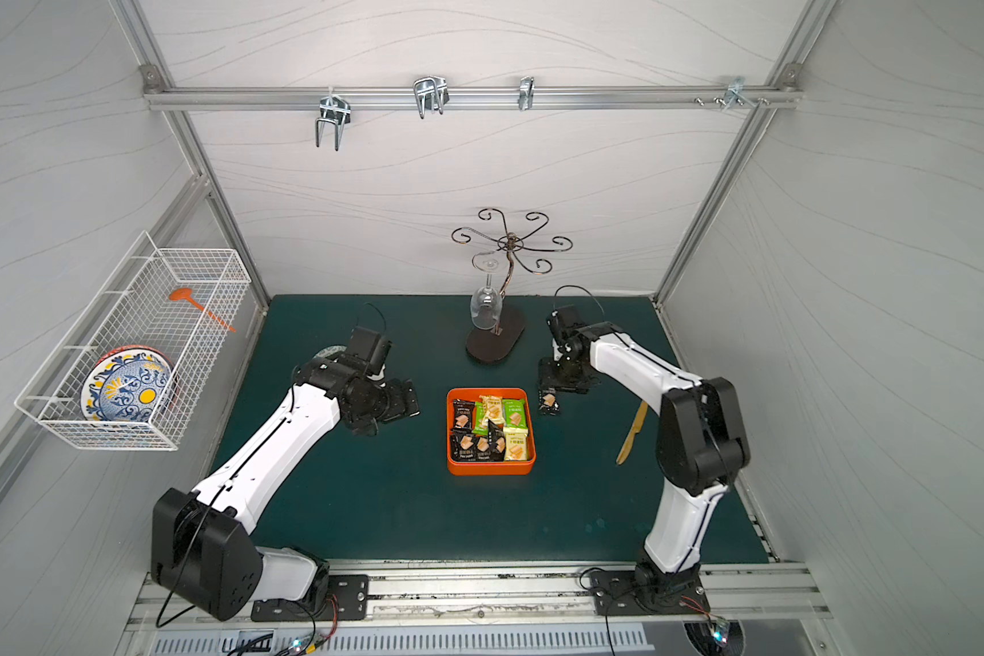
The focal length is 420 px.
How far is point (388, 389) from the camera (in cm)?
73.2
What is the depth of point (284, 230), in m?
1.080
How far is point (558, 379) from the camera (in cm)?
86.2
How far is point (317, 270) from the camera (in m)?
1.180
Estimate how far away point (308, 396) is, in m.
0.536
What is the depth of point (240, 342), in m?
1.170
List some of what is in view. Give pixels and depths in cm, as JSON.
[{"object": "black cookie packet in box", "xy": [463, 444], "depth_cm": 90.6}, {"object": "black cookie packet", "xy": [496, 431], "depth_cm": 92.1}, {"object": "orange spatula", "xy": [183, 294], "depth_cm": 79.2}, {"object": "aluminium base rail", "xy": [404, 596], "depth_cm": 76.2}, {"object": "metal glass holder stand", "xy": [512, 328], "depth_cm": 114.7}, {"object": "green cookie packet", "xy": [514, 410], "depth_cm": 96.7}]
